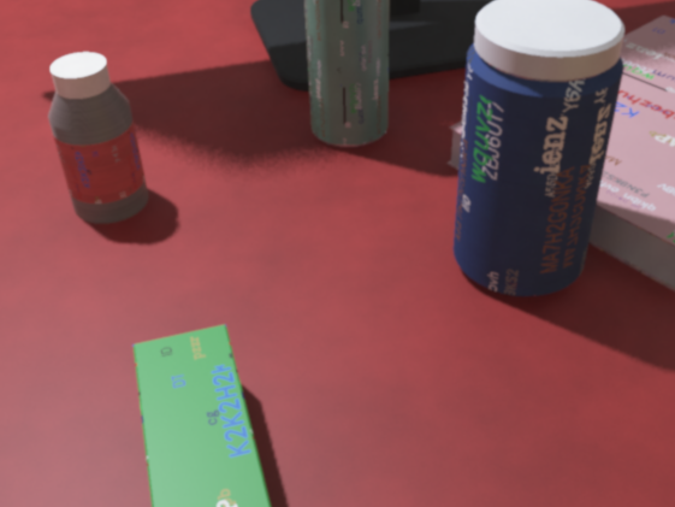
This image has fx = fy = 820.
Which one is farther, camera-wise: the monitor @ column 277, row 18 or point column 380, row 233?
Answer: monitor @ column 277, row 18
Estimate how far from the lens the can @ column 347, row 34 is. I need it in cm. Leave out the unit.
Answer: 49.6
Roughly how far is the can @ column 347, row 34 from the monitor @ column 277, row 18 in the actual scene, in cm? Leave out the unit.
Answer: 21.6
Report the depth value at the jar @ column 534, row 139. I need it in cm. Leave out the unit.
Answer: 36.9
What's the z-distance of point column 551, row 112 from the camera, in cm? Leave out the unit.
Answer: 35.9
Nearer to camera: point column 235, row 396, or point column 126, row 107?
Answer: point column 235, row 396
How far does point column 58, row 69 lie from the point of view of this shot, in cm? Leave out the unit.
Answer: 45.2
